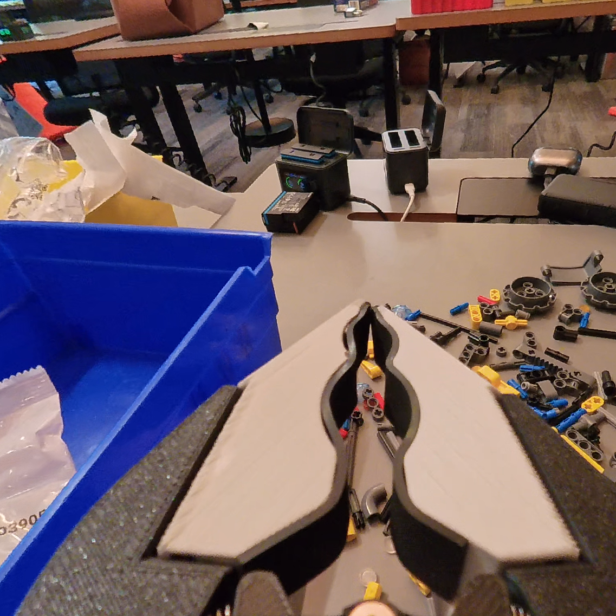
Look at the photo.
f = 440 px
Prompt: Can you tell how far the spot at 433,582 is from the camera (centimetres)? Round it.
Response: 7 cm.

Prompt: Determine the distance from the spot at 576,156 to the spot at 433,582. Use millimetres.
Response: 543 mm.

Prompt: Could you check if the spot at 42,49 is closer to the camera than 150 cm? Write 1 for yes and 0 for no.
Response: 0

